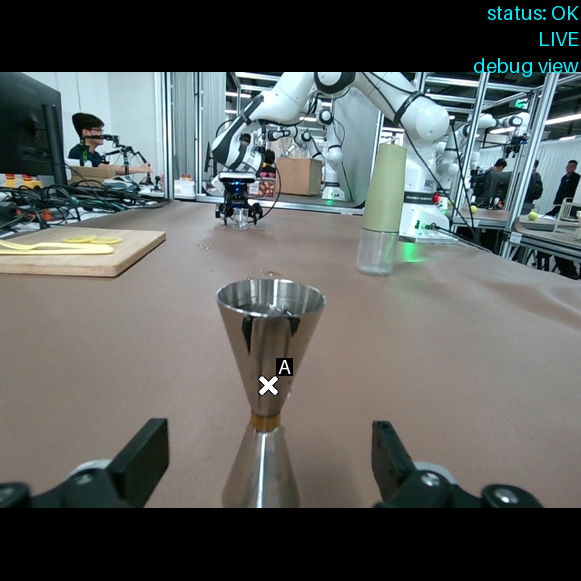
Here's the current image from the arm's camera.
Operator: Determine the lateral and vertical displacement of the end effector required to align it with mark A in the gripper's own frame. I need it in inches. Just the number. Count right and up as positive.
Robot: (0.0, 0.9)
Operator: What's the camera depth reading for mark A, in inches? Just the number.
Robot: 6.2
